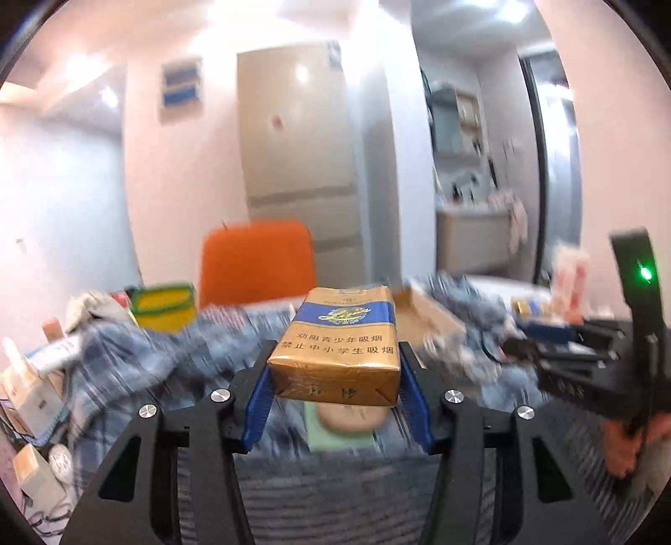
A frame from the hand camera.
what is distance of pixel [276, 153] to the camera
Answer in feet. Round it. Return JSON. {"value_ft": 3}
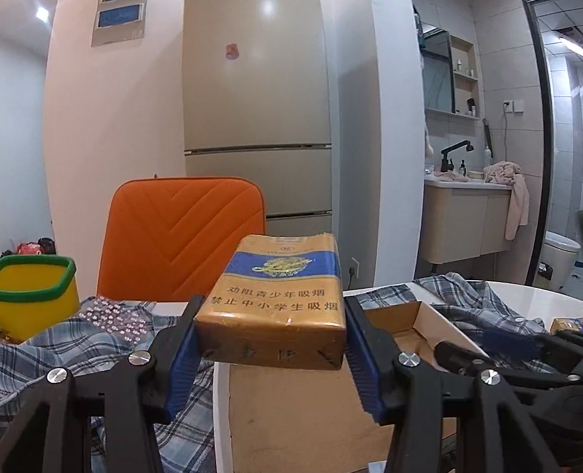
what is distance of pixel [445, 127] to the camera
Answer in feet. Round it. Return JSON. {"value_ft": 5}
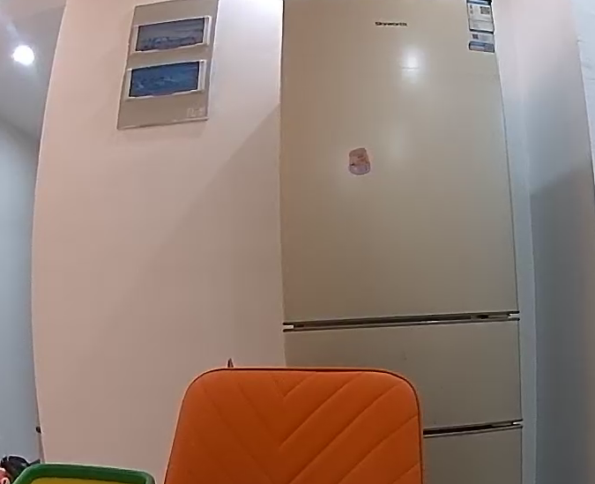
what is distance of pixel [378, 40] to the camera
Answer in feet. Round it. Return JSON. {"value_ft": 4}
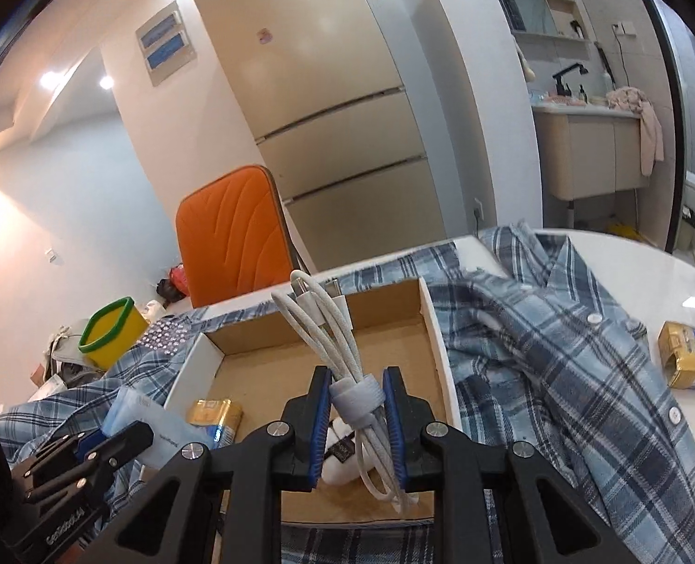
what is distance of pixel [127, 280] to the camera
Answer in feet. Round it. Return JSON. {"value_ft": 8}
